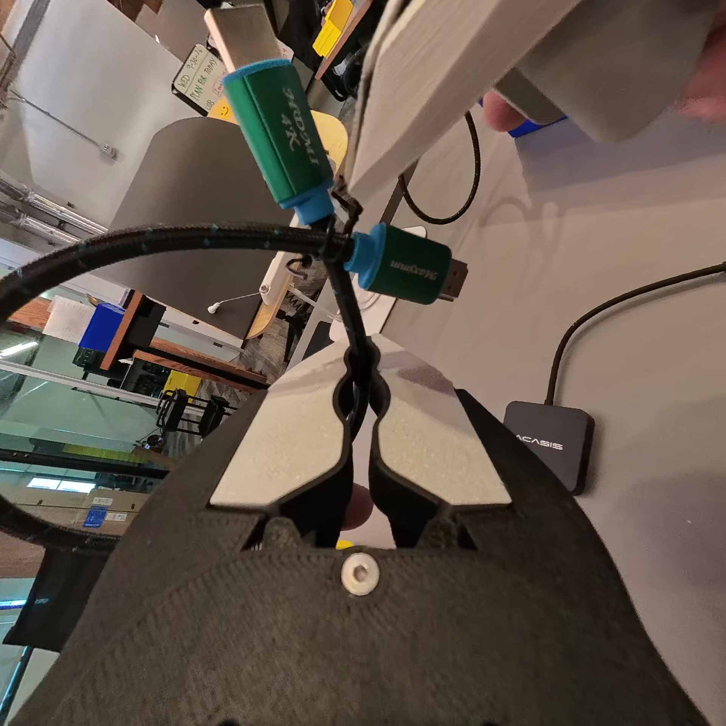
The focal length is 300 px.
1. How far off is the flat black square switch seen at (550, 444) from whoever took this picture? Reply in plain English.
In camera coordinates, the flat black square switch seen at (550, 444) has a depth of 0.228 m.
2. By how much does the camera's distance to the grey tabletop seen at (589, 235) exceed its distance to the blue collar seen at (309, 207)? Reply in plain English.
The distance from the camera to the grey tabletop seen at (589, 235) minus the distance to the blue collar seen at (309, 207) comes out to 0.194 m.
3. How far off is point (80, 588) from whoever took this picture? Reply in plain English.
Seen from the camera, point (80, 588) lies at a depth of 0.868 m.
